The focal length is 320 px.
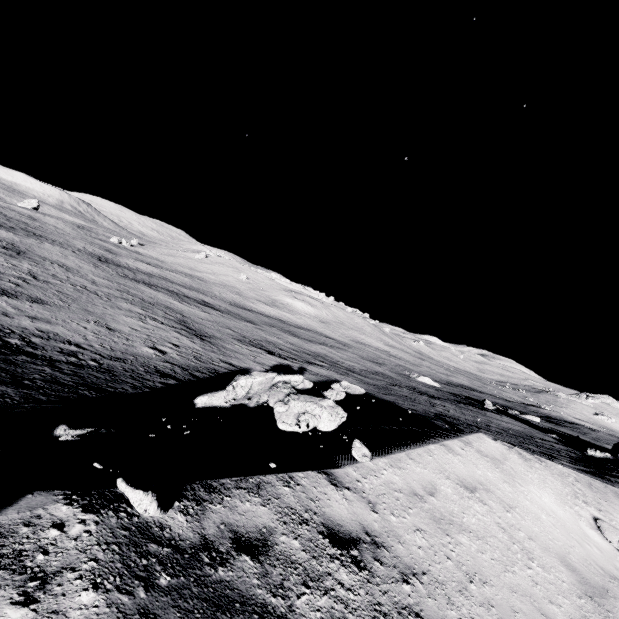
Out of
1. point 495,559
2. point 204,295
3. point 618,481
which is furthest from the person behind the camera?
point 204,295

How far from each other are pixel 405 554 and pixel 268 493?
211cm

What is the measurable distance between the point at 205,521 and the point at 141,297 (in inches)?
1736

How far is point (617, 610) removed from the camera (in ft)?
18.3

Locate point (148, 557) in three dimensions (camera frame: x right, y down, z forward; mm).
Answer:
(-1336, 2061, 2629)

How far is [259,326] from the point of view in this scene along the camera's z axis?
2207 inches

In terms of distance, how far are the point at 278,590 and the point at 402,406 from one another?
30.7 metres

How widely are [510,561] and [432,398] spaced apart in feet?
137

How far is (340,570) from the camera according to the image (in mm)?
3581

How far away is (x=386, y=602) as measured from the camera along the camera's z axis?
353cm

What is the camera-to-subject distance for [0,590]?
2104 millimetres

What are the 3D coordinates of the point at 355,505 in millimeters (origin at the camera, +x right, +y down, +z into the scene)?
(673, 2902, 4727)

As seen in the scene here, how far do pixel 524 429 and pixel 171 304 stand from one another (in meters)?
48.4

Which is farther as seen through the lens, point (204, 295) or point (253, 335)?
point (204, 295)

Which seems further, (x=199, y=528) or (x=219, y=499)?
(x=219, y=499)

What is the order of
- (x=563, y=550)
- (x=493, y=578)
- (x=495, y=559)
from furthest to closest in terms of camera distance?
(x=563, y=550) > (x=495, y=559) > (x=493, y=578)

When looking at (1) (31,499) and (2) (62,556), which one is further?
(1) (31,499)

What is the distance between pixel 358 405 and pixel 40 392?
67.5 feet

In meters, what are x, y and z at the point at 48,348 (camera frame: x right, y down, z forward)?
(-14.48, 2.21, 17.52)

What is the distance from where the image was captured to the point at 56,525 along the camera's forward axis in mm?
2554

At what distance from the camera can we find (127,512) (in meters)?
2.91

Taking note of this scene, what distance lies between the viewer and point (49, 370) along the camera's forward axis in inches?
571

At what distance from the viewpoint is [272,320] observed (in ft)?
236
